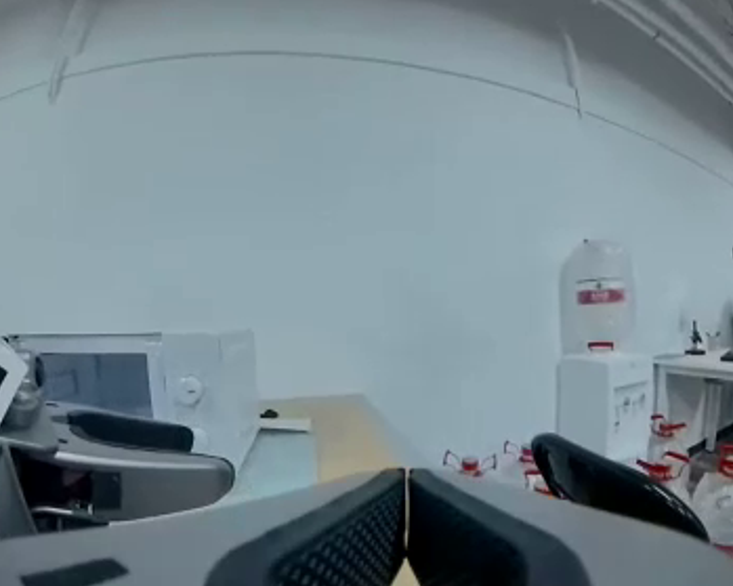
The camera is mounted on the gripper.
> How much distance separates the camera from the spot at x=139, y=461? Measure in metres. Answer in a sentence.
Looking through the camera, the spot at x=139, y=461 is about 0.127 m away.
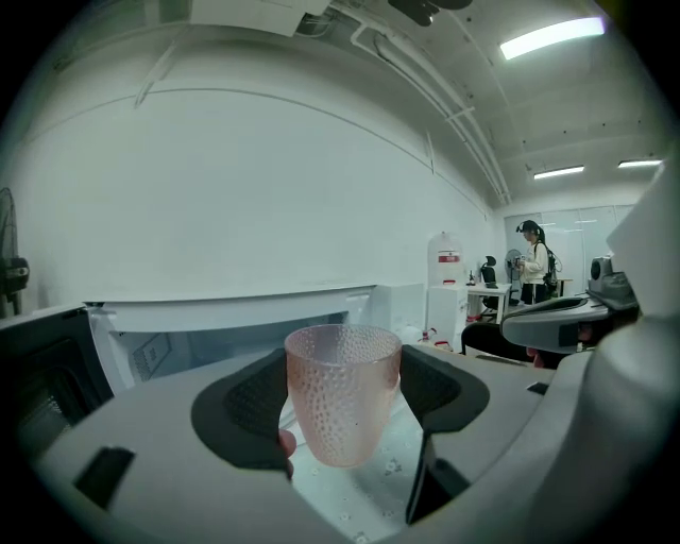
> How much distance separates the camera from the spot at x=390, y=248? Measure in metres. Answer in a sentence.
Looking through the camera, the spot at x=390, y=248 is about 1.123 m away.
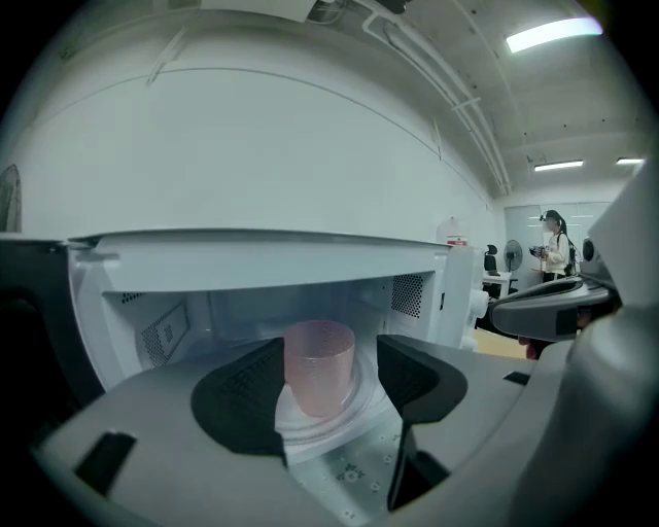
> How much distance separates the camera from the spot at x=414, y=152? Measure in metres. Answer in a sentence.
Looking through the camera, the spot at x=414, y=152 is about 1.120 m away.
